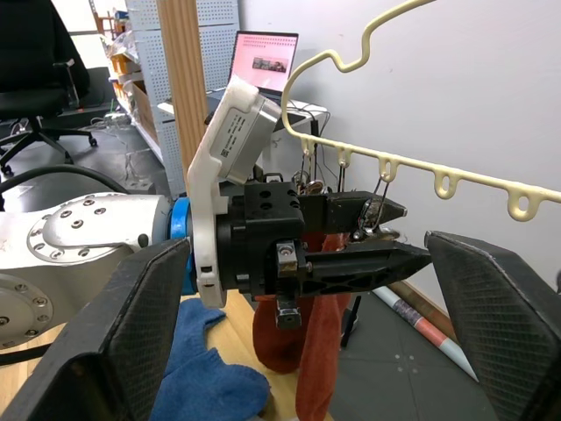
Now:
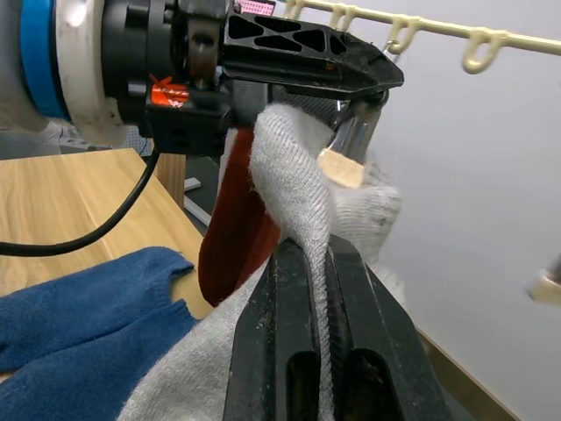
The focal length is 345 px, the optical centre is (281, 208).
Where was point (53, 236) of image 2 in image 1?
hidden
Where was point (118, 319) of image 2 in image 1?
hidden
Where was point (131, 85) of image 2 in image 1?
moved
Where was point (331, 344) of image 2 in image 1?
on the gripper
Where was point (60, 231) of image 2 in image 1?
hidden
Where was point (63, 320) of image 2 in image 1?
hidden
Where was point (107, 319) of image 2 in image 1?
hidden
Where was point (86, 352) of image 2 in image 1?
hidden
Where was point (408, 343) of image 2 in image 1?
on the gripper
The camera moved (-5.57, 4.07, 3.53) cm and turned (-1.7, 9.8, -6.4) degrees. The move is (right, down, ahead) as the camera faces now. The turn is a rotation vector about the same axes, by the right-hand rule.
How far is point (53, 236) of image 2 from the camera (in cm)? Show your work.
In image 1: hidden, so can't triangulate
Depth by eye ≈ 36.9 cm
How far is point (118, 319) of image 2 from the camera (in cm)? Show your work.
In image 1: hidden, so can't triangulate
Depth by eye ≈ 29.0 cm
